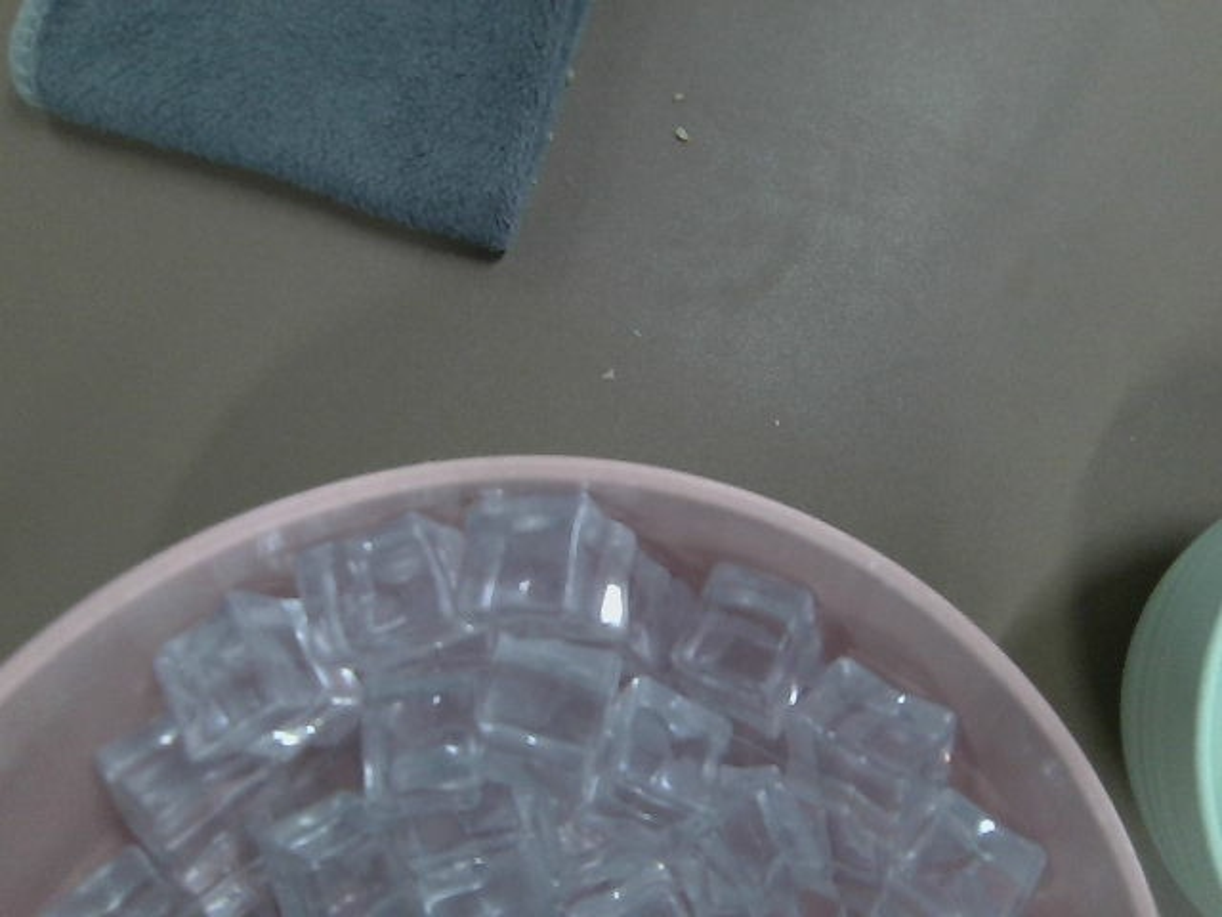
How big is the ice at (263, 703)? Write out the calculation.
Actual span ≈ 2.6 cm
Edge pixels: (202, 623), (299, 751)
Span in the image = √((299 − 202)² + (751 − 623)²) = 161 px
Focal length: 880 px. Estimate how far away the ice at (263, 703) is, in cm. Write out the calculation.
Depth = focal length × actual span ÷ span in the image = 880 × 2.6 ÷ 161 = 14.2 cm
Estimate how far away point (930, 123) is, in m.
0.25
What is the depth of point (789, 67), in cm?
24.5
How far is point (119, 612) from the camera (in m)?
0.12
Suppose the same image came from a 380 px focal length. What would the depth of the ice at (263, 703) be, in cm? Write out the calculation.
Depth = focal length × actual span ÷ span in the image = 380 × 2.6 ÷ 161 = 6.1 cm
